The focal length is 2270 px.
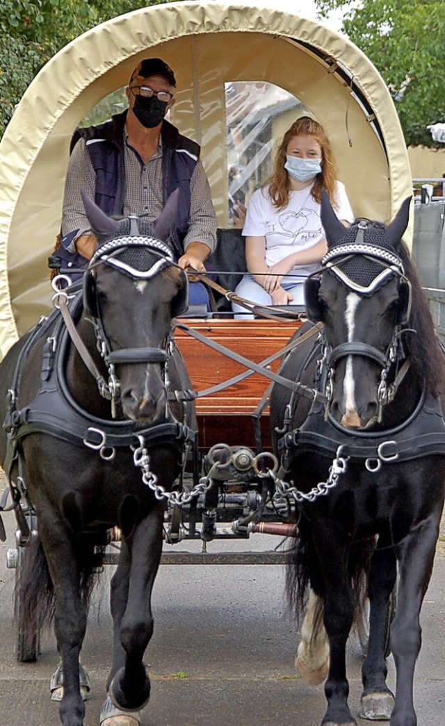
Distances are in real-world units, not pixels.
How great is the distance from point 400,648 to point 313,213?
3.99 metres

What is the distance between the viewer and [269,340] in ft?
32.2

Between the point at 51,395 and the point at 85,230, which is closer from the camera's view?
the point at 51,395

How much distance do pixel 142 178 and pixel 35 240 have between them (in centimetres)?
63

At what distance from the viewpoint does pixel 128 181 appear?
10.8m

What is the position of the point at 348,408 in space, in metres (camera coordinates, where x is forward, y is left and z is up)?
(6.82, -0.38, -0.14)

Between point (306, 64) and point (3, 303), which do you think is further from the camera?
point (306, 64)

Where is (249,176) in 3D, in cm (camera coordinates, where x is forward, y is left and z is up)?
(1307, -15, 108)

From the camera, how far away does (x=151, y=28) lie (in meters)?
9.90

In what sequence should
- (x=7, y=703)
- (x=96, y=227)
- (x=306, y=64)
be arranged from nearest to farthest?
(x=96, y=227), (x=7, y=703), (x=306, y=64)

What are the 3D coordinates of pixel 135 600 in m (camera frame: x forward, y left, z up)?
(8.01, 0.31, -0.84)

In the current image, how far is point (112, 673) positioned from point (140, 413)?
2484 millimetres

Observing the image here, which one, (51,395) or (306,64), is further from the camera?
(306,64)

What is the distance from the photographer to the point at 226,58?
12.7 m

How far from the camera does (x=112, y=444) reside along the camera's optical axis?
7.84m

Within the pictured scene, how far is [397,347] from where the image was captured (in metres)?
7.56

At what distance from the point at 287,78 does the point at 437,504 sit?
4.85m

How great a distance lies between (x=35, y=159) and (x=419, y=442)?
10.7 feet

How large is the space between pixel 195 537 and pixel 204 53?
3.90 m

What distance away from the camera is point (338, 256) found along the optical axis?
7363 millimetres

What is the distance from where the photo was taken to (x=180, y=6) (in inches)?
387

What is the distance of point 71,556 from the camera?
26.7ft

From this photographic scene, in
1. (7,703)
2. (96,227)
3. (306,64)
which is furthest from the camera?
(306,64)
